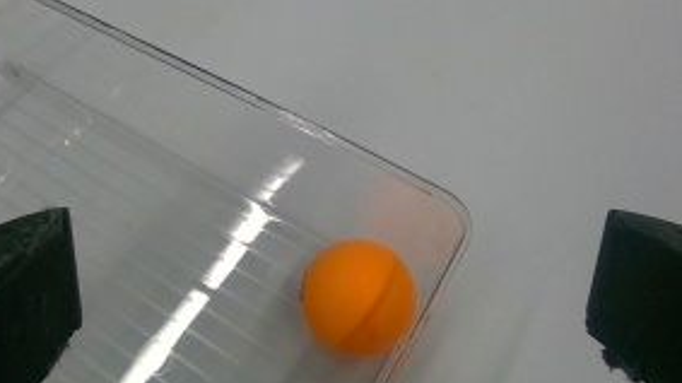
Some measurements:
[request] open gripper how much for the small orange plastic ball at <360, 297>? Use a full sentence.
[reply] The small orange plastic ball at <360, 297> has a width of 3.8 cm.
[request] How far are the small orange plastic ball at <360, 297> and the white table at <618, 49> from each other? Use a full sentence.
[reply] The small orange plastic ball at <360, 297> and the white table at <618, 49> sit about 20.1 cm from each other.
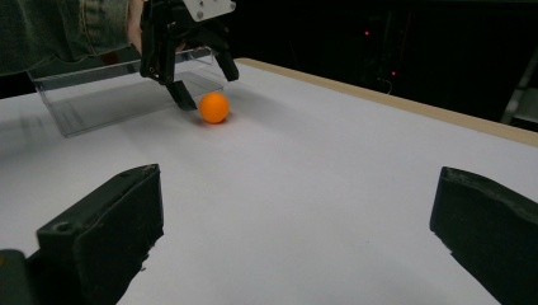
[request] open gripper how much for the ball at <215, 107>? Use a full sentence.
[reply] The ball at <215, 107> has a width of 4.0 cm.
